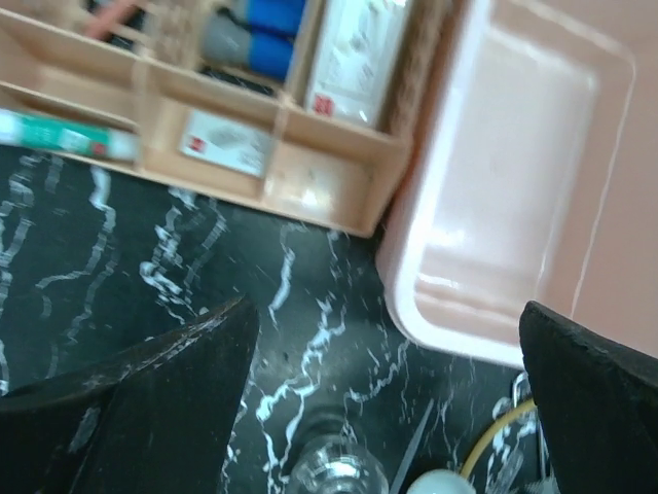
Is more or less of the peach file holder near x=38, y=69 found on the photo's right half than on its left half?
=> less
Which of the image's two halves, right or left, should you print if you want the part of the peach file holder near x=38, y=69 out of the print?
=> right
